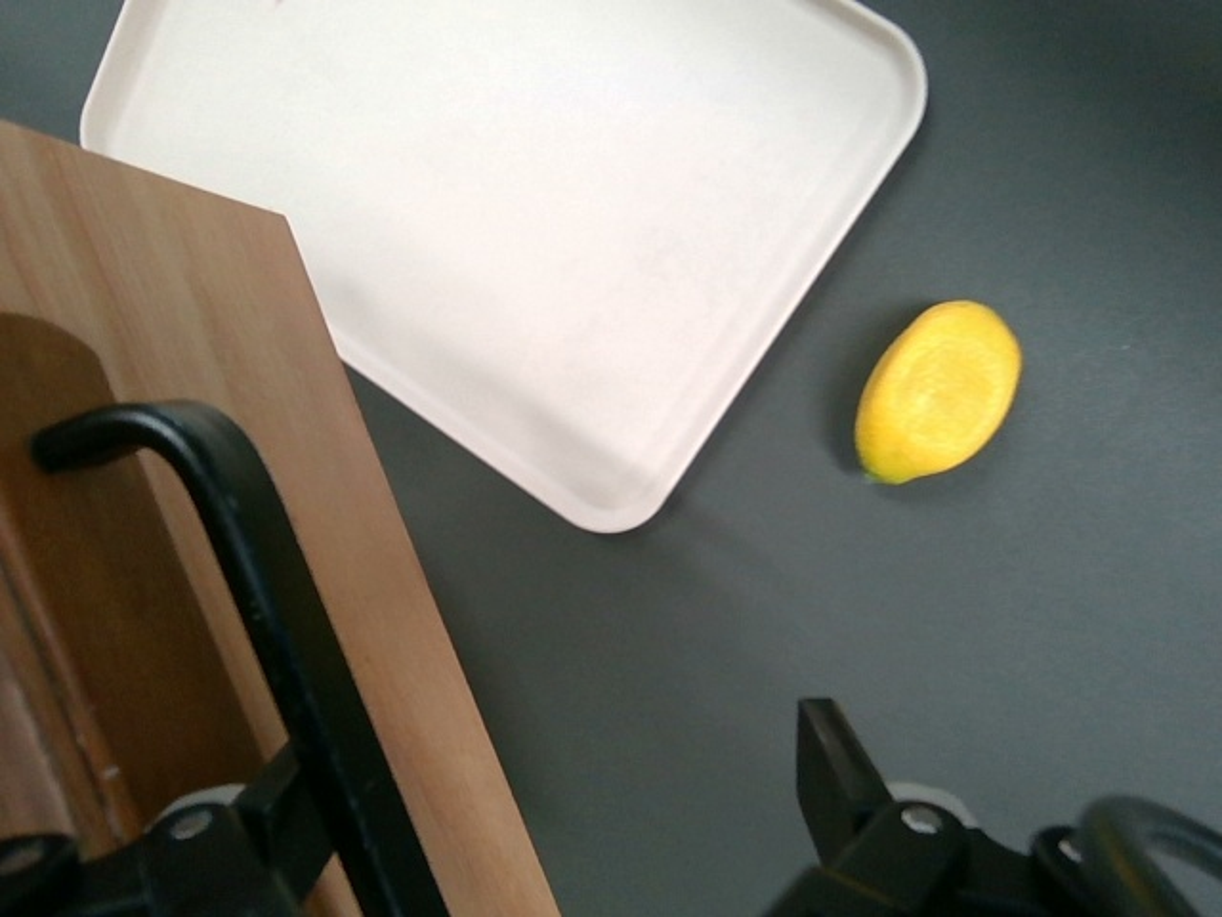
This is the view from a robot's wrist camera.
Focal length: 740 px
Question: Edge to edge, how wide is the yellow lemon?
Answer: Something like 0.056 m.

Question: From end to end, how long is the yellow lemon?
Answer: Somewhere around 0.083 m.

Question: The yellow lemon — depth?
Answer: 0.308 m.

